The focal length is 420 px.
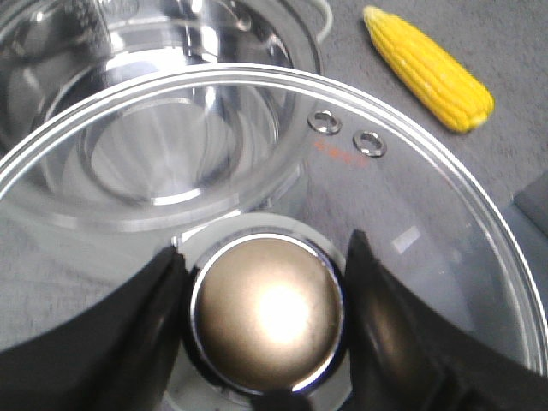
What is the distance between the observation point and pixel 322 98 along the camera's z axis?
0.20m

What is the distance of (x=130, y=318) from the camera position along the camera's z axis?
7.9 cm

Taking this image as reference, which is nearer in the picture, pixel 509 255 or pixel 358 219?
pixel 509 255

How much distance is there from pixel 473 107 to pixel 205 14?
26.8 cm

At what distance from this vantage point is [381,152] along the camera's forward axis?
0.678ft

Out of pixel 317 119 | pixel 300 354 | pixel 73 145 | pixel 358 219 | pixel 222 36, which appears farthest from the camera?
pixel 358 219

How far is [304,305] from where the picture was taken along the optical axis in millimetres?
107

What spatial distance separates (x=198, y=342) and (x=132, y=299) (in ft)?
0.08

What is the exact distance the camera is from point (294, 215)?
15.41 inches

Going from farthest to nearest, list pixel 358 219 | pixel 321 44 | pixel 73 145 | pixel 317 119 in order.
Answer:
pixel 321 44 → pixel 358 219 → pixel 317 119 → pixel 73 145

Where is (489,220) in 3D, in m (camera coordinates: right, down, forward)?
(0.086, 0.014, 0.170)

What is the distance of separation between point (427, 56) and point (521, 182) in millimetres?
159

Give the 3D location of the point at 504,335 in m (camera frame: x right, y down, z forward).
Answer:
(0.089, 0.058, 0.164)

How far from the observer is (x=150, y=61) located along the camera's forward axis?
1.263 ft

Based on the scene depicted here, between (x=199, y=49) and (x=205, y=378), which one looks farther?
(x=199, y=49)

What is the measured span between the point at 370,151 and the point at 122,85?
131mm

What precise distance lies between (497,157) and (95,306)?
44.7cm

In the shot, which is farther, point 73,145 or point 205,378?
point 73,145

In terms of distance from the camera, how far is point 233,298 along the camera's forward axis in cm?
10.6

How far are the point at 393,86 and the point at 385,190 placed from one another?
13.0 cm

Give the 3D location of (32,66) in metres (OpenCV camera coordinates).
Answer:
(-0.184, -0.091, 0.322)

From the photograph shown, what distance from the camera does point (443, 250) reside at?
1.264ft

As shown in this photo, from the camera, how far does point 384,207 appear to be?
40.7 cm
